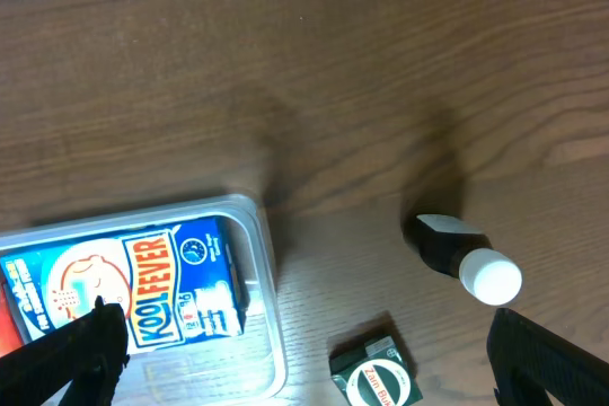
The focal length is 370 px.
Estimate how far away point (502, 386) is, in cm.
8.9
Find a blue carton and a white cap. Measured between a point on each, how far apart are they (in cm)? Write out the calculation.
Blue carton: at (156, 268), depth ≈ 28.8 cm
White cap: at (488, 275), depth ≈ 21.0 cm
Gap in the image plane ≈ 22.4 cm
Depth gap = 28.8 − 21.0 = 7.8 cm
Total distance = √(gap in the image plane² + depth gap²) = √(22.4² + 7.8²) = 23.7 cm
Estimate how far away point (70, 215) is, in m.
0.311
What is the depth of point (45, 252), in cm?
28.0
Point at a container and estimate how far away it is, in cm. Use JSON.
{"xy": [223, 371], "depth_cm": 34.2}
